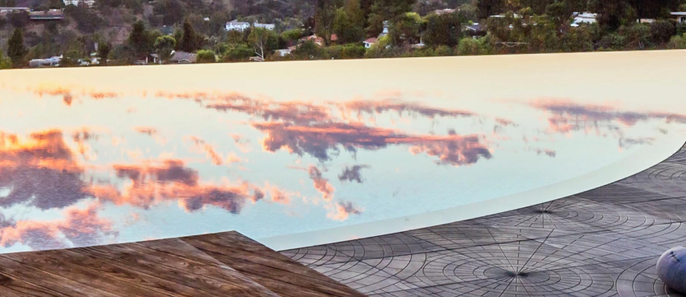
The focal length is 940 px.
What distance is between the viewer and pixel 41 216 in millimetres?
5693

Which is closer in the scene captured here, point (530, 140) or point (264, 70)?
point (530, 140)

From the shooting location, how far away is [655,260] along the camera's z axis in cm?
423

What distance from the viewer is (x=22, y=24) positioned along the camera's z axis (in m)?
21.9

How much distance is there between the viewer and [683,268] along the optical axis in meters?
3.69

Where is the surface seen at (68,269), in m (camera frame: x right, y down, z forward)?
(-0.87, 0.39, 2.96)

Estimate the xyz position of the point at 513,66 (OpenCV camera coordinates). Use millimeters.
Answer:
(3032, -1483, 17297)

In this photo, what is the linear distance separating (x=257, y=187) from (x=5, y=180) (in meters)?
1.89

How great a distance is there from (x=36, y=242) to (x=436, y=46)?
18.0 m

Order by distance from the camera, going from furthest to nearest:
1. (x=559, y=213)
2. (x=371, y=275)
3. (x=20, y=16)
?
(x=20, y=16) → (x=559, y=213) → (x=371, y=275)

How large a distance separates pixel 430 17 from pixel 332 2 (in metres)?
2.87

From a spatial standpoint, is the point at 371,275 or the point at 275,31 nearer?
the point at 371,275

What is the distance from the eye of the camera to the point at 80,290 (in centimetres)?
275

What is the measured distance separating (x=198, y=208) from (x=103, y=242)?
0.92 metres

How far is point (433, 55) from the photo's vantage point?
2142 cm

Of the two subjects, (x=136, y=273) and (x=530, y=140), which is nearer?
(x=136, y=273)

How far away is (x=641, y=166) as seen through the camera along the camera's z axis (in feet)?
22.3

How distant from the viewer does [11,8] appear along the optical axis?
73.0ft

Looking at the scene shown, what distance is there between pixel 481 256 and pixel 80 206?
286cm

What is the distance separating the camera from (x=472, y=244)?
4.51 m

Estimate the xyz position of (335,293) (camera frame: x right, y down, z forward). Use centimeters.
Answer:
(-3, 44, 293)

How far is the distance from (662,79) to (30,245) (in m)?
11.5

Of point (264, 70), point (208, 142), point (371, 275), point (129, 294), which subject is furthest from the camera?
point (264, 70)
